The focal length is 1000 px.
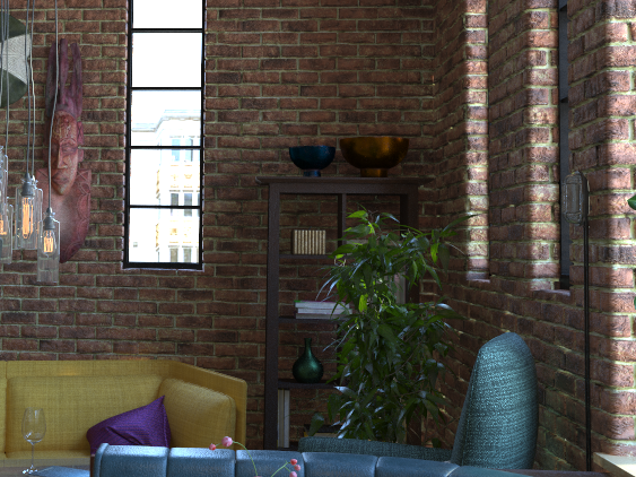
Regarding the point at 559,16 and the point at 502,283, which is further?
the point at 502,283

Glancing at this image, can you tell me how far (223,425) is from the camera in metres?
4.33

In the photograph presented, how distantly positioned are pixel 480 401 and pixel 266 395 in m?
2.05

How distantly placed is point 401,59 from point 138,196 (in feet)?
4.96

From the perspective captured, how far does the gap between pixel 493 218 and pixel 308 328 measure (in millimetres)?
1409

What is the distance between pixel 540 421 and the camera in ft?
11.2

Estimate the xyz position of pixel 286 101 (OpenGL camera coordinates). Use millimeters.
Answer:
(-160, 696, -5075)

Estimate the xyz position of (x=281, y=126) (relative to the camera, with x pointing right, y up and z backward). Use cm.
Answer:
(-18, 57, -507)

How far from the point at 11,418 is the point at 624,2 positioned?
10.5 feet

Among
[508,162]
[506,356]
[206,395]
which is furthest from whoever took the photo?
[206,395]

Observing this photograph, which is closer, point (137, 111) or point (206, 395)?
point (206, 395)

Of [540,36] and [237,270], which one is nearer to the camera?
[540,36]

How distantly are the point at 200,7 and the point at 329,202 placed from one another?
1.23 m

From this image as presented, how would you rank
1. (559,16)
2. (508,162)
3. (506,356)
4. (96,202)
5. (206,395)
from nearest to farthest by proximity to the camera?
(506,356) → (559,16) → (508,162) → (206,395) → (96,202)

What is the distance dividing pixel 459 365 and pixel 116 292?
1694 millimetres

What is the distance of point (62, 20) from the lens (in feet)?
16.4

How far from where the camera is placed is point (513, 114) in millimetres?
3692

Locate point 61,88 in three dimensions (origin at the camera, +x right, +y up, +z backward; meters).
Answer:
(-1.28, 0.75, -4.86)

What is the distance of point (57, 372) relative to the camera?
4.81 meters

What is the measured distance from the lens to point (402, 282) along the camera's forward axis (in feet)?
15.9

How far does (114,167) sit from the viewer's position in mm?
4999

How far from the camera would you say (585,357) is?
296 centimetres

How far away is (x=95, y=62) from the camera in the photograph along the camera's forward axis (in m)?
4.99
